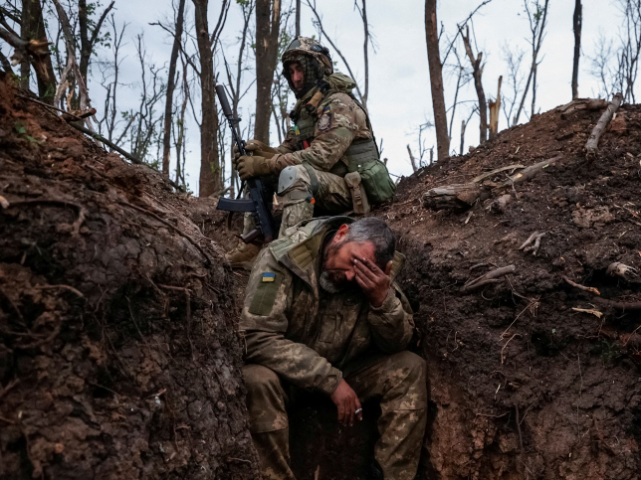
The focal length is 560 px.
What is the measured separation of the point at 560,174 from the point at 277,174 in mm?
2479

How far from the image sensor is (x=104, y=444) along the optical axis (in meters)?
1.91

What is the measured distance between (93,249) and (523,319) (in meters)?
2.41

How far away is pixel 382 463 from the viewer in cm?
313

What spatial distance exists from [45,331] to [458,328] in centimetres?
234

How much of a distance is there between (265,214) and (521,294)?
2.63 meters

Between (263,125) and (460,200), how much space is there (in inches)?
204

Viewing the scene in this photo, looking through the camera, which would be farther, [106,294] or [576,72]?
[576,72]

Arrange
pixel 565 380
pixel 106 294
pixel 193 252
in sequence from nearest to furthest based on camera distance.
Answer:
pixel 106 294 → pixel 193 252 → pixel 565 380

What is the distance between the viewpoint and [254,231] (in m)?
5.29

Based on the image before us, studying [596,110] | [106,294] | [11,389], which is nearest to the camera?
[11,389]

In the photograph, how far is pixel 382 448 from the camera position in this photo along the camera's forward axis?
3169mm

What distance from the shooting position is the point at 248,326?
2.97 meters

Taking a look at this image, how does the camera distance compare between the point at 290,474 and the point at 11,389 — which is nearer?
the point at 11,389

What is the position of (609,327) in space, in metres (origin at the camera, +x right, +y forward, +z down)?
(1.65, 3.14, 0.50)

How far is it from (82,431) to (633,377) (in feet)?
8.85

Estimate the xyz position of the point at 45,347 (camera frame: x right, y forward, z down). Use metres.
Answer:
(-0.91, 1.88, 0.36)

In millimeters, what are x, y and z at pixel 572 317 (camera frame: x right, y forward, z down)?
(1470, 3217, 452)

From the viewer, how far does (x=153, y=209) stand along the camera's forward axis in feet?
8.28

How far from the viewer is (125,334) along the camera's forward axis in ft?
7.12

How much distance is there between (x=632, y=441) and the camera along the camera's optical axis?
2849 mm

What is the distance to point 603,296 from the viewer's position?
323cm

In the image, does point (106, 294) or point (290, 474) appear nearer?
point (106, 294)
